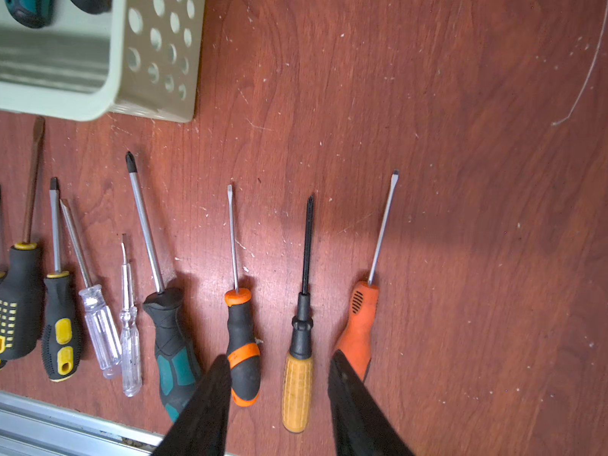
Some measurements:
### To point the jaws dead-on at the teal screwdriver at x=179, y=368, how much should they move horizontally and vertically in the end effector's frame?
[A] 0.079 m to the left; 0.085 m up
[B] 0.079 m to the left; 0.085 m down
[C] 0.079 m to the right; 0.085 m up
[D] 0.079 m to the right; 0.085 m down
B

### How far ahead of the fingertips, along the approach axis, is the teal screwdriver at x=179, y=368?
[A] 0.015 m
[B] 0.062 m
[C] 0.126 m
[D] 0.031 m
B

